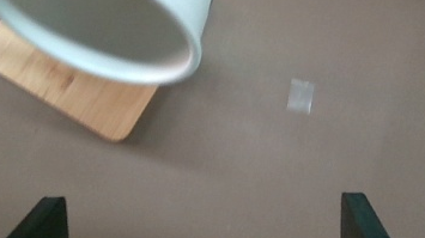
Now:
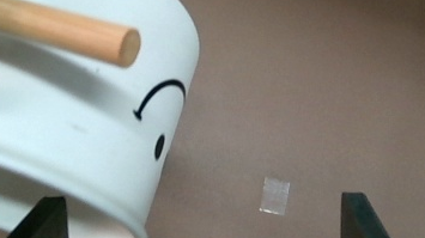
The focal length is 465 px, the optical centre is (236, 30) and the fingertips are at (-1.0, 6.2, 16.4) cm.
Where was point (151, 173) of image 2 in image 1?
[202, 1]
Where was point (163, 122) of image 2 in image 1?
out of view
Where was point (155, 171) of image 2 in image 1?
[205, 2]
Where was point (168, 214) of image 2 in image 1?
[204, 110]
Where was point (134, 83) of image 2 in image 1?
out of view
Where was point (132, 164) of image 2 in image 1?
out of view
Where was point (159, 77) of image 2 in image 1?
out of view
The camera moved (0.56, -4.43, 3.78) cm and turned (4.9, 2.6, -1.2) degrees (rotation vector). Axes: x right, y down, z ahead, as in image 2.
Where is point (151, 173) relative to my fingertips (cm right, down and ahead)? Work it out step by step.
Same point in image 1: (202, 1)
Lens distortion: small
Corrected for the turn = (202, 1) rotated by (-4.9, -2.6, 1.2) degrees = (181, 40)
Parallax in y = 40 − 173 = -133 px
Pixels from centre = 40 − 30 = 10 px
Depth = (focal length × move down − pixels from centre × move ahead) / parallax = (465 × (-4.43) − 10 × 3.78) / (-133) = (-2059.95 − 37.8) / (-133) = -2097.75 / (-133) = 15.8 cm
Right of the camera = (x − centre x) × depth / focal length = (151 − 236) × 15.8 / 465 = -2.9 cm
Down from the camera = (y − centre y) × depth / focal length = (173 − 30) × 15.8 / 465 = 4.9 cm
Offset = (right, down, depth) − fingertips = (-2.9, 4.9, 15.8) − (-1.0, 6.2, 16.4) = (-1.9, -1.3, -0.6) cm
If I closed now, would that point be between the fingertips? maybe
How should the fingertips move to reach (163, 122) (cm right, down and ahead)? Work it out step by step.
Same point in image 1: out of view, so can't triangulate
Estimated depth ≈ 16.3 cm
Right of the camera = (x − centre x) × depth / focal length = (163 − 236) × 16.3 / 465 = -2.6 cm
Down from the camera = (y − centre y) × depth / focal length = (122 − 30) × 16.3 / 465 = 3.2 cm
Offset = (right, down, depth) − fingertips = (-2.6, 3.2, 16.3) − (-1.0, 6.2, 16.4) = (-1.6, -3.0, -0.1) cm
If I closed now, would that point be between the fingertips? no
